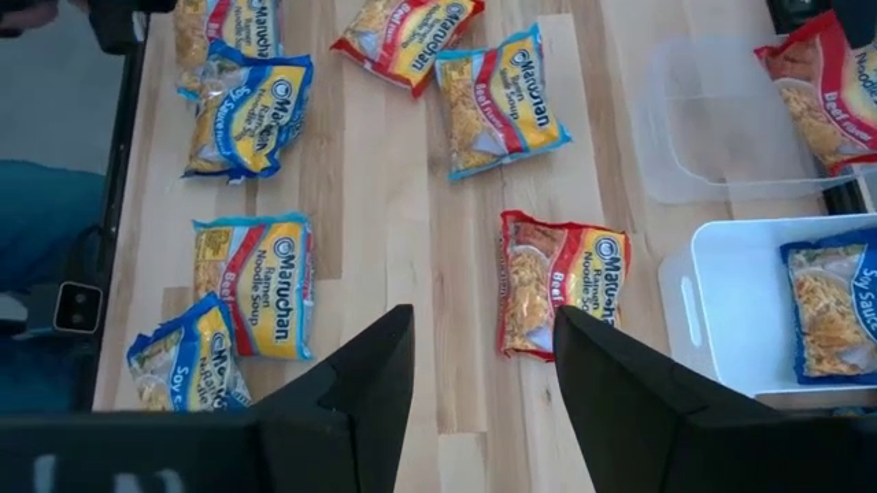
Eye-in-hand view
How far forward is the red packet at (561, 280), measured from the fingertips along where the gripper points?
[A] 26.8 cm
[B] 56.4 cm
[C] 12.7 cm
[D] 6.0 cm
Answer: [A] 26.8 cm
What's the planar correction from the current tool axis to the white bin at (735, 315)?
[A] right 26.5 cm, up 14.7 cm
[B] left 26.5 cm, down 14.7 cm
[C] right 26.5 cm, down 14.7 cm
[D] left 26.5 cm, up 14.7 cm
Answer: [C] right 26.5 cm, down 14.7 cm
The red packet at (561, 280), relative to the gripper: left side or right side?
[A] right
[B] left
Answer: [A] right
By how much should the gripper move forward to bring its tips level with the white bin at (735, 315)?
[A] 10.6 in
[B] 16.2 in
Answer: [A] 10.6 in
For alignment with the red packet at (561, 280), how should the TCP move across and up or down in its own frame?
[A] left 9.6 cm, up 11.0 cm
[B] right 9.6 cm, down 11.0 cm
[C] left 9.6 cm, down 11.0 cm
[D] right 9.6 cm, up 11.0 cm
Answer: [B] right 9.6 cm, down 11.0 cm
